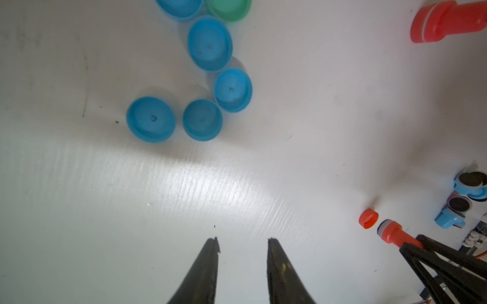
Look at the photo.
Prompt: How far does the hand have to reach forward to get level with the red cap @ x=367, y=220? [centimeters] Format: JSON
Response: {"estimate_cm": 10.0}

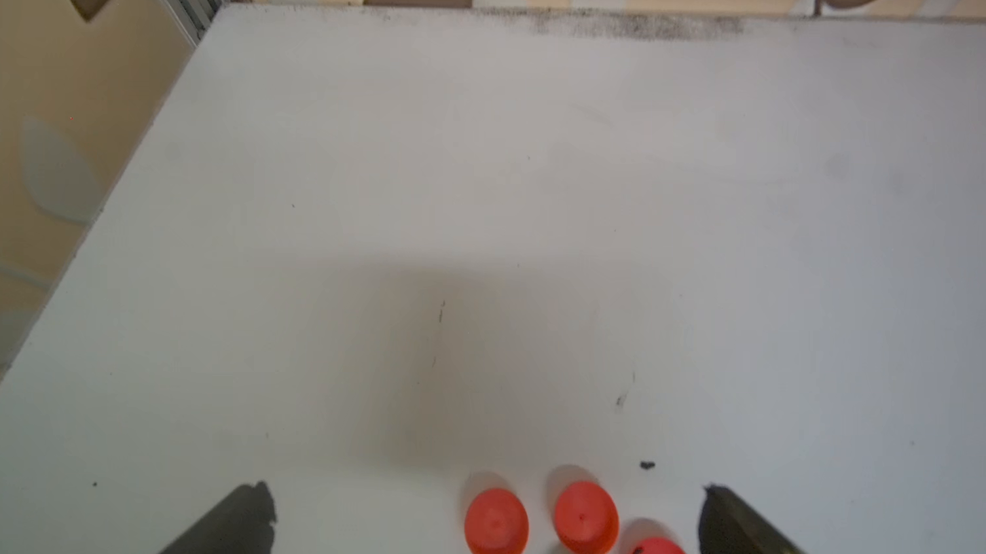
Prompt: How far does the hand have to reach forward to get level with the small red cap @ x=586, y=519? [centimeters] Format: JSON
Response: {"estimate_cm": 5.5}

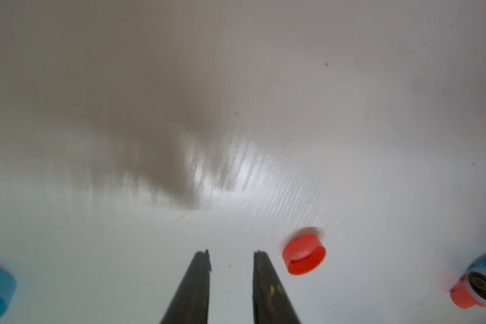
Prompt: How far does the hand have to reach forward to get level with the small red cap @ x=304, y=253? [centimeters] Format: JSON
Response: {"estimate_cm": 3.3}

